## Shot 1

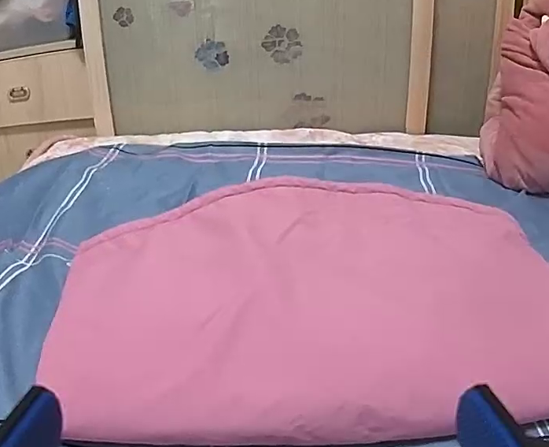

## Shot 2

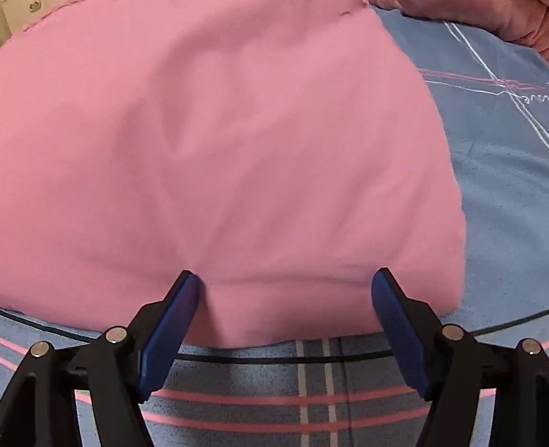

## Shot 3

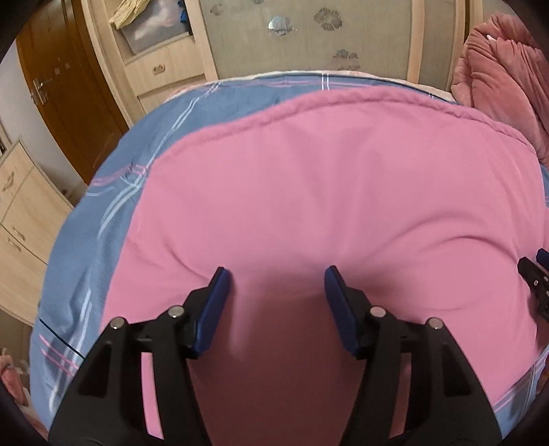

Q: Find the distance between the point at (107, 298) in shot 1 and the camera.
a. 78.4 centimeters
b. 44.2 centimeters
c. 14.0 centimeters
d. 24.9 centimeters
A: b.
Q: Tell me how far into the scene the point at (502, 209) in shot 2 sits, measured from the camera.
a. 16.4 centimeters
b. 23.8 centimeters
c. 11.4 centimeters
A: a.
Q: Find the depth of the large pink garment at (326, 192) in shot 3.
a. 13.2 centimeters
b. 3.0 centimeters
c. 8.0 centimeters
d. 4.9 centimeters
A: a.
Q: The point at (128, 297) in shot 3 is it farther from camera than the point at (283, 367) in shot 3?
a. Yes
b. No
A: a.
